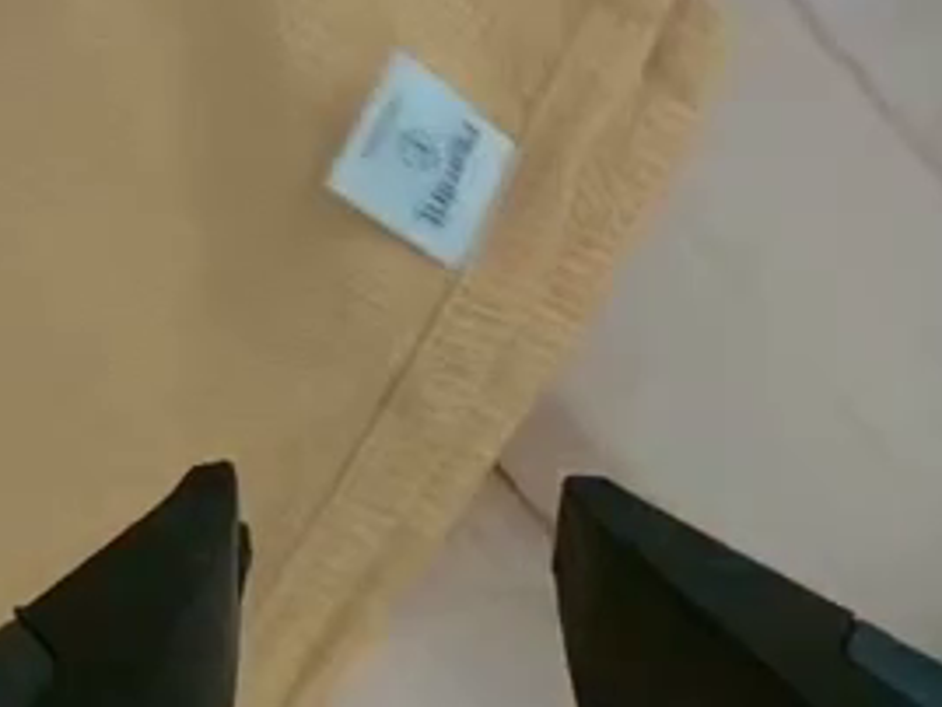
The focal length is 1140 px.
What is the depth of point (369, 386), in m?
0.209
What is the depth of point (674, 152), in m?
0.214
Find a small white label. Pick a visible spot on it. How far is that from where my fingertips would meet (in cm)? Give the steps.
Where the fingertips would meet: at (437, 536), depth ≈ 10.9 cm
Small white label: at (418, 155), depth ≈ 21.0 cm
Ahead = object depth - fingertip depth = 21.0 - 10.9 = 10.1 cm
Right of the fingertips ≈ 0.6 cm
Down from the fingertips ≈ -5.3 cm
Straight-line distance = √(ahead² + right² + down²) = √(10.1² + 0.6² + (-5.3)²) = 11.4 cm
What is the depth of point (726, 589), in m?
0.079
